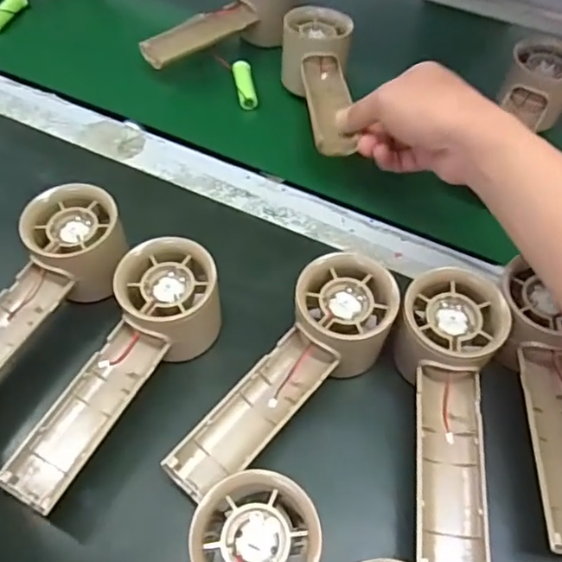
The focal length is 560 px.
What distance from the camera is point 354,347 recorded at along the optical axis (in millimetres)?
331

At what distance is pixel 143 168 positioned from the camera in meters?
0.436

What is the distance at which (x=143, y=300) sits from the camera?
0.313 m

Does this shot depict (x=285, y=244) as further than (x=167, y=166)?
No

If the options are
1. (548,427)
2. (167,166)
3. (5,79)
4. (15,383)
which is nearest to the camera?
(548,427)

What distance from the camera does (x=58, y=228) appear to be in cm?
34.6

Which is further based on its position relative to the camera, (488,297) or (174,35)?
(174,35)

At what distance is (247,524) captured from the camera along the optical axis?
256 mm

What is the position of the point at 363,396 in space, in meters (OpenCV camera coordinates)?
(0.049, 0.069, 0.331)

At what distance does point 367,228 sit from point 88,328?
8.25 inches

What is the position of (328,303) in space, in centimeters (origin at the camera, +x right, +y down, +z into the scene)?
(2.7, 1.3, 32.0)

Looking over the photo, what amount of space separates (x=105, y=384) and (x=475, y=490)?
205mm

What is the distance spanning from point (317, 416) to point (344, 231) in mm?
142

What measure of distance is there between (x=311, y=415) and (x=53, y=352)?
18.0 cm

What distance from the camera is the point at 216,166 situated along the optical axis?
440mm

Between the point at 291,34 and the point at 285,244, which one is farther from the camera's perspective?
the point at 291,34

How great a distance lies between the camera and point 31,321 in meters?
0.333

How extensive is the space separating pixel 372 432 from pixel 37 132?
0.351 m

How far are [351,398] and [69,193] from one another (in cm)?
21.1

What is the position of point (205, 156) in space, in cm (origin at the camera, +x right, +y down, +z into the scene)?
(-6.1, -9.9, 44.6)

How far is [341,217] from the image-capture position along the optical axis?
0.411 metres

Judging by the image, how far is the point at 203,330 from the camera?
1.144 feet

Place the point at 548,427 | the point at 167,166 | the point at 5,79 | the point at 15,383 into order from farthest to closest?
the point at 5,79 → the point at 167,166 → the point at 15,383 → the point at 548,427
